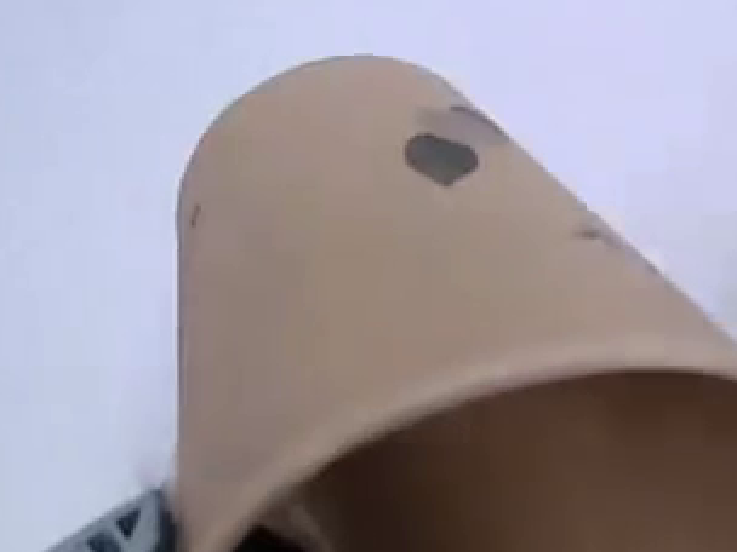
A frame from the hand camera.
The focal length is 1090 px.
- extra camera distance pixel column 88, row 100 compared to pixel column 704, row 129: 108 mm
- extra camera distance pixel column 173, row 76 compared to pixel column 602, row 185: 78 mm
- extra camera distance pixel column 100, row 134 compared to pixel column 663, row 131: 97 mm
- pixel column 633, row 37 depth estimate: 203 mm
- line length pixel column 88, row 100 to pixel column 173, row 76: 34 mm
